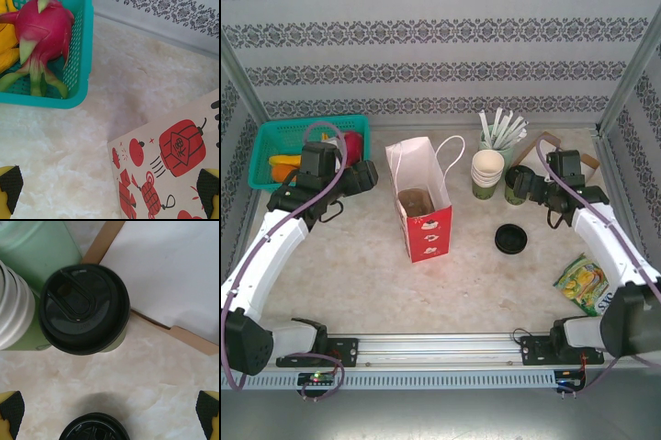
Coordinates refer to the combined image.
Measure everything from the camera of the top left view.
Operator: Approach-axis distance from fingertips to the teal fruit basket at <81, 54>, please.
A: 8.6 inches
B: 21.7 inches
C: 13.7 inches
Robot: A
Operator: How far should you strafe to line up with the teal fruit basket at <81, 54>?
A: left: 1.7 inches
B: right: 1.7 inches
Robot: A
